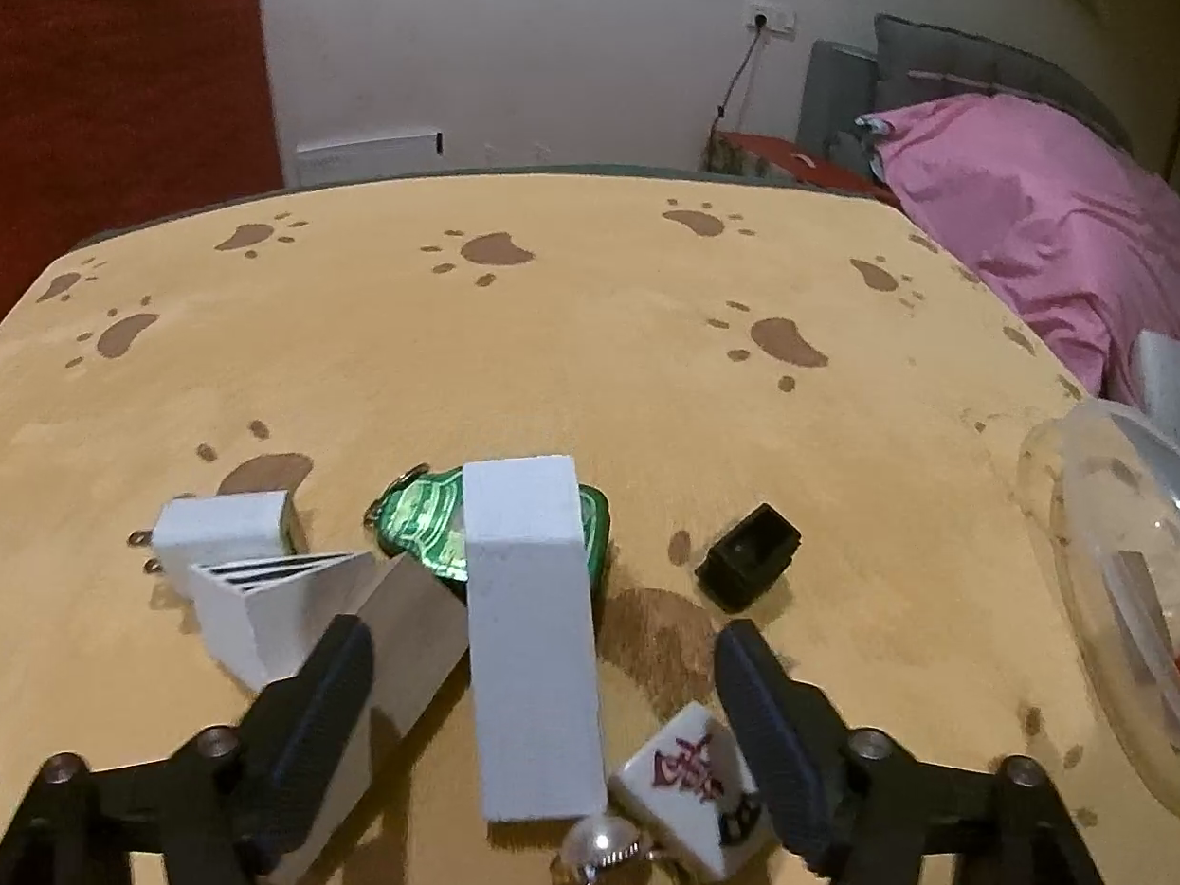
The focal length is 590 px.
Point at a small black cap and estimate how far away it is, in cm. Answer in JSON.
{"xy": [747, 558], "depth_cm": 15.9}
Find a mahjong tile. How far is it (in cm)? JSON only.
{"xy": [696, 786], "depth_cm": 11.8}
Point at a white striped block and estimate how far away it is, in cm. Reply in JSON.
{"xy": [264, 605], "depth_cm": 12.9}
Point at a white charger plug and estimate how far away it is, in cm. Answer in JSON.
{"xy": [221, 530], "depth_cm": 14.7}
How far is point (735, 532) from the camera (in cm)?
16.4
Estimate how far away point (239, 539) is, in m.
0.147
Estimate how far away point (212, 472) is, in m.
0.200
